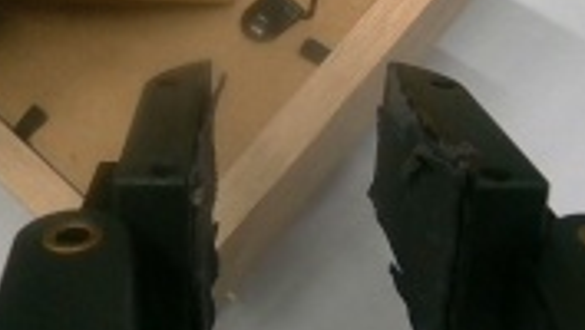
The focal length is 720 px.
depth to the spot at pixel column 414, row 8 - 14.5 cm
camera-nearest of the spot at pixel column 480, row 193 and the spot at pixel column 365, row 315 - The spot at pixel column 480, row 193
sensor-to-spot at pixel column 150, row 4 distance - 15.9 cm
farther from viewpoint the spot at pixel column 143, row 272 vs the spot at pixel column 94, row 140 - The spot at pixel column 94, row 140
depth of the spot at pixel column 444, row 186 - 7.9 cm
